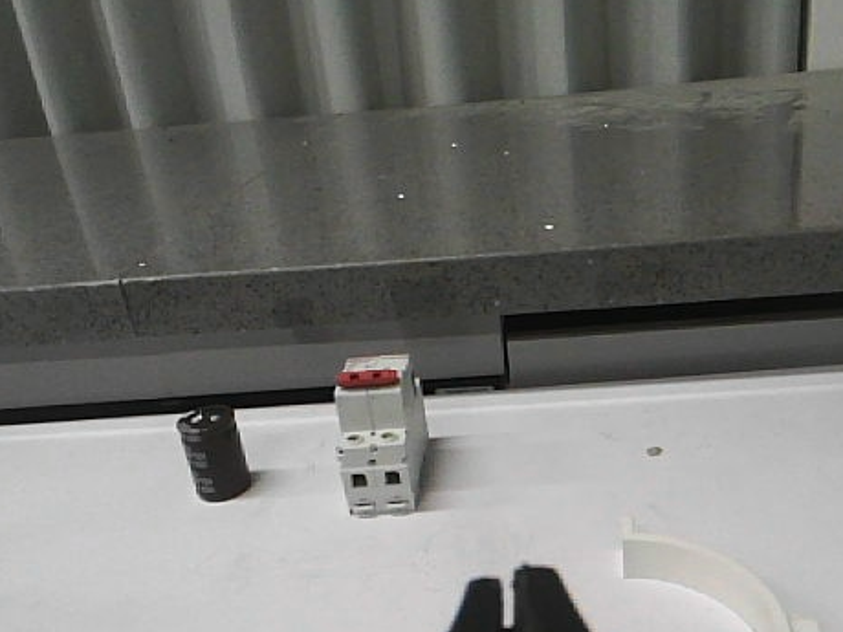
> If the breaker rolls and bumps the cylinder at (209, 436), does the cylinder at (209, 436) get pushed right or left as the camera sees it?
left
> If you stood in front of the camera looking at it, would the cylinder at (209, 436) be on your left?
no
